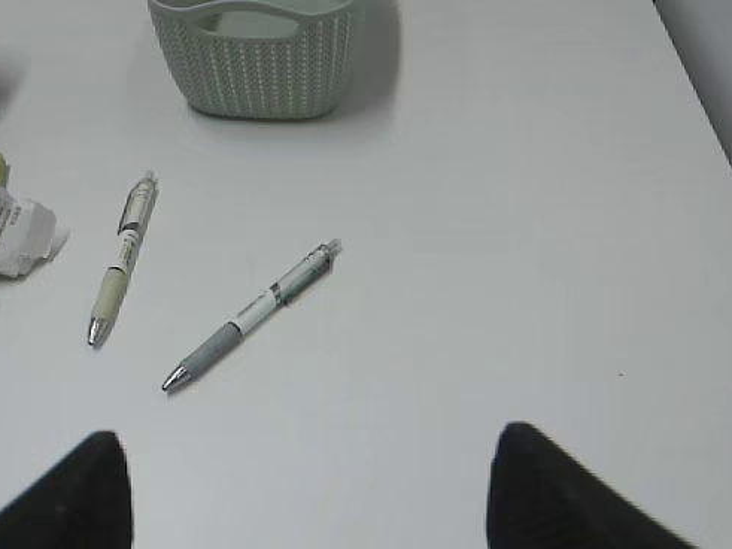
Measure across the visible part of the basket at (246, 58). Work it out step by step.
Physical size: about 12.8 cm
Opposite edges: (166, 59), (354, 59)
Size in pixels = 354 - 166 = 188 px
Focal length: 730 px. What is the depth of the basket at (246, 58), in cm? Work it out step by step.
Depth = focal length * physical size / size in pixels = 730 * 12.8 / 188 = 49.7 cm
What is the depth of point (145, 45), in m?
0.596
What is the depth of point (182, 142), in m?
0.521
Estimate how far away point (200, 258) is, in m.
0.452
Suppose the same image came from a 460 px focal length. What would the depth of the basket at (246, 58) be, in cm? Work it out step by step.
Depth = focal length * physical size / size in pixels = 460 * 12.8 / 188 = 31.3 cm
